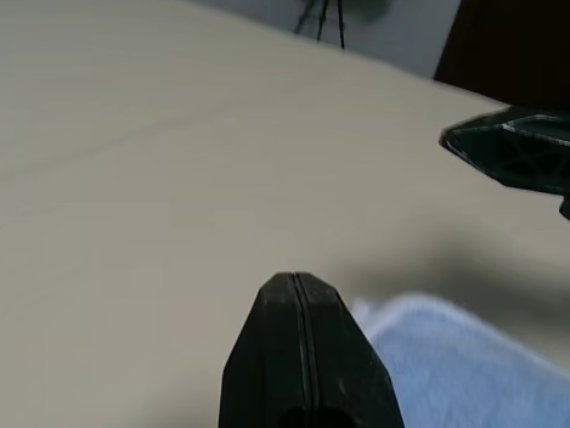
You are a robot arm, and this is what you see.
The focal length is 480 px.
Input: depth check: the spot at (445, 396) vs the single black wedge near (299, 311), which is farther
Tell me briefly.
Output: The spot at (445, 396) is the more distant one.
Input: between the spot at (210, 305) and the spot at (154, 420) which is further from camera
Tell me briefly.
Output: The spot at (210, 305) is further.
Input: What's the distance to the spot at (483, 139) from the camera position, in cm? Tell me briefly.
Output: That's 20.9 centimetres.
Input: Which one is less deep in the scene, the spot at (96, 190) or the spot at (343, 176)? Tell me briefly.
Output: Should be the spot at (96, 190).
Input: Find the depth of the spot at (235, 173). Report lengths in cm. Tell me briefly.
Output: Around 41.4 centimetres.
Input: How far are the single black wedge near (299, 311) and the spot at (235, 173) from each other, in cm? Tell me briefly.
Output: It comes to 32.5 centimetres.
